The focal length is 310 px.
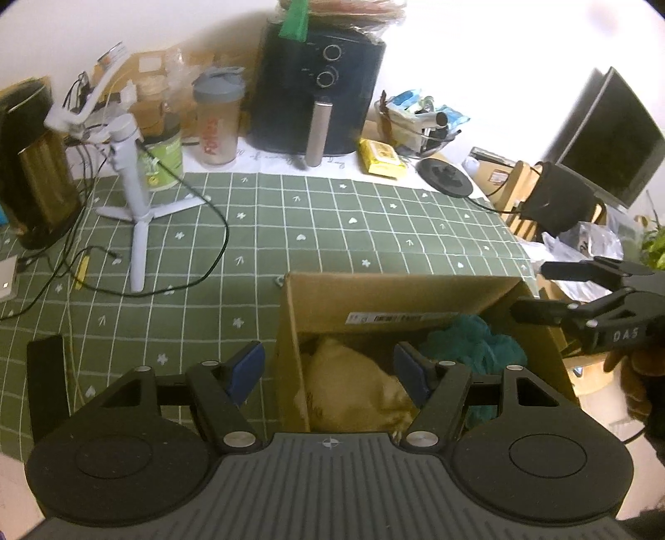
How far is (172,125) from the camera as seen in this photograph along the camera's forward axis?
0.427 meters

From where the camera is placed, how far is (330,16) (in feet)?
1.250

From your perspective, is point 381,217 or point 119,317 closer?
point 119,317

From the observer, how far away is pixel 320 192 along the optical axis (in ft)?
1.893

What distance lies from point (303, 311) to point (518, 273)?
530 millimetres

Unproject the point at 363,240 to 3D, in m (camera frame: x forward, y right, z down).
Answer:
(0.522, 0.057, -0.063)

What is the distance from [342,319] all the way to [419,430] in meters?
0.226

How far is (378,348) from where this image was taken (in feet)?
1.104

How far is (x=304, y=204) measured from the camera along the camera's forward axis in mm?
545

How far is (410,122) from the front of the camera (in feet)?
1.997

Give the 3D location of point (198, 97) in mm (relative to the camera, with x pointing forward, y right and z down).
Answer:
(424, -222, -304)

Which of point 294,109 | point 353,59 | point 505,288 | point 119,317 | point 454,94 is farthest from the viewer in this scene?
point 454,94

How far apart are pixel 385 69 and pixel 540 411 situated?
1.017 meters

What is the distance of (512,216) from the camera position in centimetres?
77.5

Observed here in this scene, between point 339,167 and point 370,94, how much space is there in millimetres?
178

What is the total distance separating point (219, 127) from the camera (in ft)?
1.563

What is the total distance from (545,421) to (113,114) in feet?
2.847

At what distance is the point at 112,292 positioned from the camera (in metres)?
0.356

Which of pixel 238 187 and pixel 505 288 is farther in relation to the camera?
pixel 238 187

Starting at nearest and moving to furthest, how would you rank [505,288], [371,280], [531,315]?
[531,315] < [371,280] < [505,288]

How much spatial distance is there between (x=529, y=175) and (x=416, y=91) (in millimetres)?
361

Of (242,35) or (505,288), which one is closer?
(505,288)

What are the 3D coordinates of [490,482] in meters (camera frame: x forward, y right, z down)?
(0.044, 0.031, 0.040)
